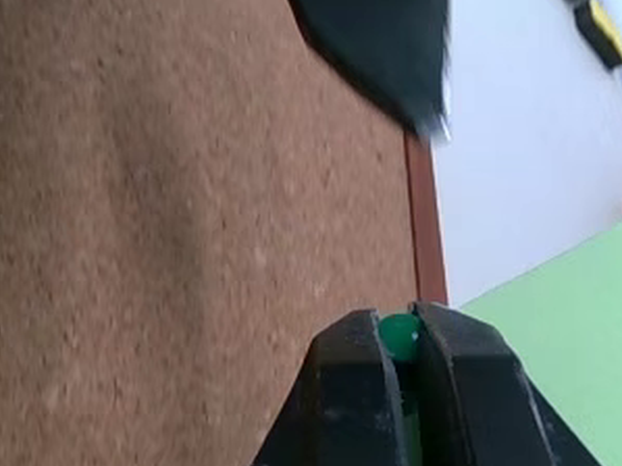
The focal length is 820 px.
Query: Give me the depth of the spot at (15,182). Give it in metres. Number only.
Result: 0.183
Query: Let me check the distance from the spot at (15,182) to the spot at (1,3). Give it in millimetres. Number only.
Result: 50
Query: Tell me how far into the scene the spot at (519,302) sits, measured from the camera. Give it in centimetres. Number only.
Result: 12.6
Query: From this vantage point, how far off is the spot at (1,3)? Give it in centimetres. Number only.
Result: 20.3
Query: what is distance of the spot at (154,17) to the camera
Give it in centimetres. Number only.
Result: 24.7
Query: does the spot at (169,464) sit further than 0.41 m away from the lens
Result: Nope
